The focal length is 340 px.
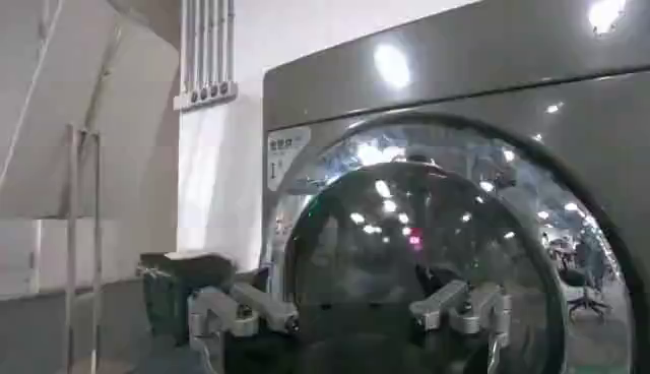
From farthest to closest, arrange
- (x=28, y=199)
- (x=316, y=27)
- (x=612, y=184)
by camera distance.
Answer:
(x=316, y=27)
(x=28, y=199)
(x=612, y=184)

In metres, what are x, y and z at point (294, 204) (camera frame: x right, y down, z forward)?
(-0.064, 0.020, 0.621)

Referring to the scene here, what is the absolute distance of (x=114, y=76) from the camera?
143.4 centimetres

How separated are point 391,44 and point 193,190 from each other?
72.48 inches

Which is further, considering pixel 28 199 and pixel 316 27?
pixel 316 27

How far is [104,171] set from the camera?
147.7cm

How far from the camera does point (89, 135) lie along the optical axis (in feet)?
4.541

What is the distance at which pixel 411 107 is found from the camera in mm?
553

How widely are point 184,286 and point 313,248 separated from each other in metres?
1.180

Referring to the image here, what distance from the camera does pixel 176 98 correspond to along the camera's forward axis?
224.4 centimetres

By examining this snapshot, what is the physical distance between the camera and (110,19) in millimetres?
1368

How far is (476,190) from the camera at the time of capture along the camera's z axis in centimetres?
46.7

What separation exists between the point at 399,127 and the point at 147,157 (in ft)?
5.048

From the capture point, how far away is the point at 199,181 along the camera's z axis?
210.6 centimetres

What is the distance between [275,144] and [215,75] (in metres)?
1.659

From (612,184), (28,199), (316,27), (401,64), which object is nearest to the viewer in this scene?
(612,184)

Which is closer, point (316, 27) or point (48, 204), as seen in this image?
point (48, 204)

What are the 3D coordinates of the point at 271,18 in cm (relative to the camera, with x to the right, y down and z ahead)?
(-32.6, -99.3, 190.4)

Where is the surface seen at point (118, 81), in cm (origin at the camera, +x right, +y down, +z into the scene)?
(-92.2, -48.8, 145.8)

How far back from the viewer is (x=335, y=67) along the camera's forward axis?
0.633 m

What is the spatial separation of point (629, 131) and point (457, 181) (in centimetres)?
20.5

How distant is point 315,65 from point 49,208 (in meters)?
1.278
